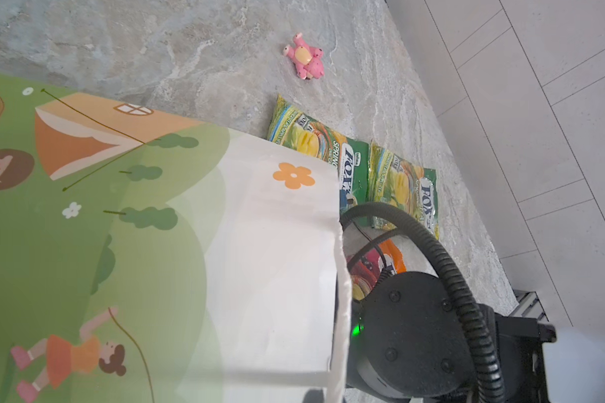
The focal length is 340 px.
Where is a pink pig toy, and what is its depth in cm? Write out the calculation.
Location: (306, 56)
Endpoints: (293, 48), (323, 75)
Span in pixels = √((323 - 293)² + (75 - 48)²) = 40 px
True span ≈ 5.8 cm
Distance = focal length · true span / span in pixels = 340 · 5.8 / 40 = 49.3 cm
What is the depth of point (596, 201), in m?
0.595
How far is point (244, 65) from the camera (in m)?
0.464
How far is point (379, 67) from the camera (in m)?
0.644
